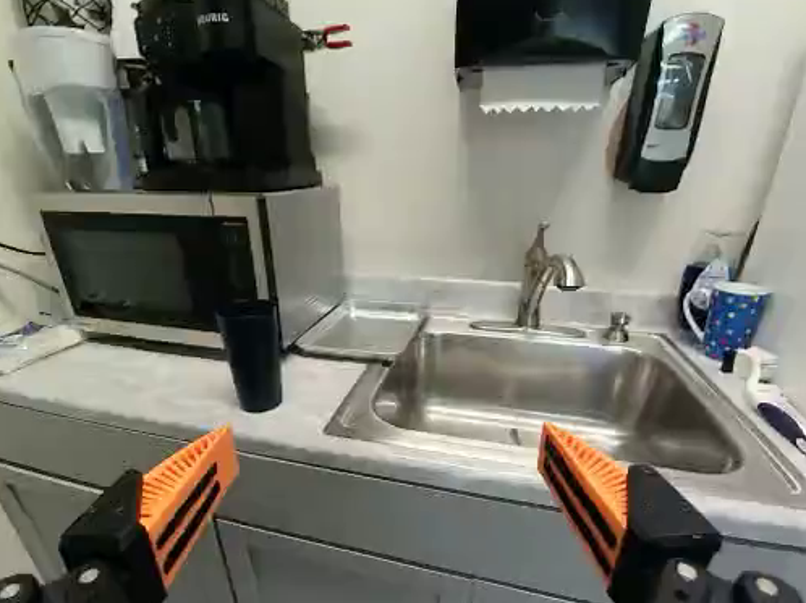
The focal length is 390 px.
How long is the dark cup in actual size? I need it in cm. 17.6 centimetres
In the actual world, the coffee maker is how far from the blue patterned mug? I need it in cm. 104.9 centimetres
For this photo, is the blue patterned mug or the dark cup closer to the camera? the dark cup
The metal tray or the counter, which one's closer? the counter
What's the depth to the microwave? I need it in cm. 73.1 centimetres
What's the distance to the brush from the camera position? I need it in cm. 54.7 centimetres
